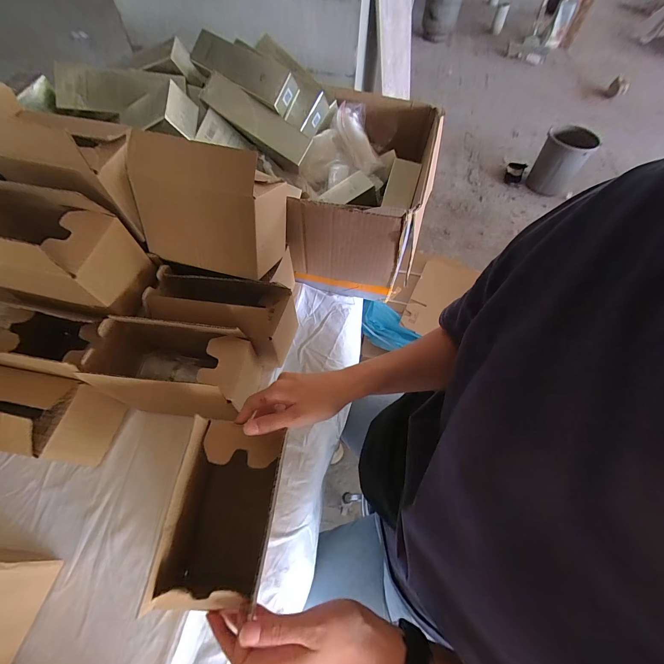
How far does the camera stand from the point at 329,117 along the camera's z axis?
0.614m

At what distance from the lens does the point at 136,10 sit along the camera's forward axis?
74.0 cm

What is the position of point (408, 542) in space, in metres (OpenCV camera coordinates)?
(0.081, 0.222, 0.336)

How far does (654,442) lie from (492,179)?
2212mm

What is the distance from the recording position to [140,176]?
388mm

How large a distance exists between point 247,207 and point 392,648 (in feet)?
1.508

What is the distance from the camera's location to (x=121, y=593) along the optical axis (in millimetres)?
396

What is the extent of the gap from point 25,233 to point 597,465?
2.088 feet

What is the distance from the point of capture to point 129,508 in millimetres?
442

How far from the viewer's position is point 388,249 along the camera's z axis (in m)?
0.511

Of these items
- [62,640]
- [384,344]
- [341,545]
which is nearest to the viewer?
[62,640]

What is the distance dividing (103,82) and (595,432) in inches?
30.15

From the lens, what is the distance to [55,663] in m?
0.365

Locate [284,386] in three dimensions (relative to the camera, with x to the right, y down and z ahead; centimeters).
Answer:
(-5.2, 6.1, 35.2)

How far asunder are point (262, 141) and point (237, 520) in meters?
0.610

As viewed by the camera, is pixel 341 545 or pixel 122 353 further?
pixel 341 545

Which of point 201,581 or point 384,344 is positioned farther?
point 384,344

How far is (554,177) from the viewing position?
1766 millimetres

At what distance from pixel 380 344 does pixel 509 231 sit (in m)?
1.177

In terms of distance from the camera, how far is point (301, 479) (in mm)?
475

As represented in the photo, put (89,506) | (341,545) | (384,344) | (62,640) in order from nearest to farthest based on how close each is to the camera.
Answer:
(62,640) → (89,506) → (341,545) → (384,344)

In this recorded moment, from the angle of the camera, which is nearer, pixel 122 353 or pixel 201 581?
pixel 201 581

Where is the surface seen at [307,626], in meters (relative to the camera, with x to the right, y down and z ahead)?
(-0.020, 0.239, 0.258)
